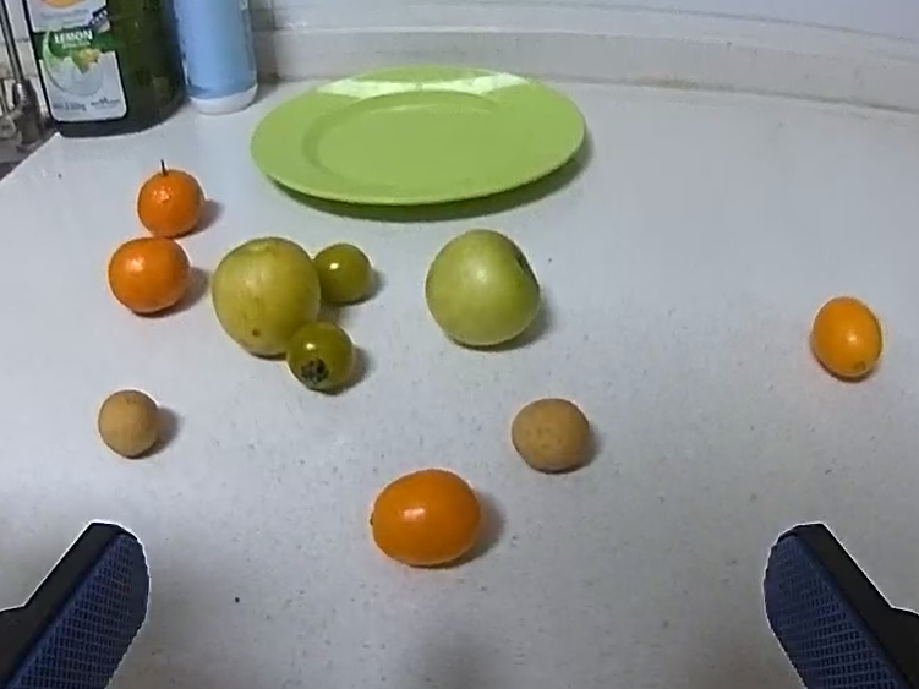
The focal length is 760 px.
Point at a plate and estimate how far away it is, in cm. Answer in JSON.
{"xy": [419, 136], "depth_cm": 51.2}
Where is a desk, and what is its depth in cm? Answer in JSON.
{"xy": [690, 636], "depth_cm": 21.5}
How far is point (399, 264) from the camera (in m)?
0.392
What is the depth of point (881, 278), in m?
0.371
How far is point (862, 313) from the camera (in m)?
0.299
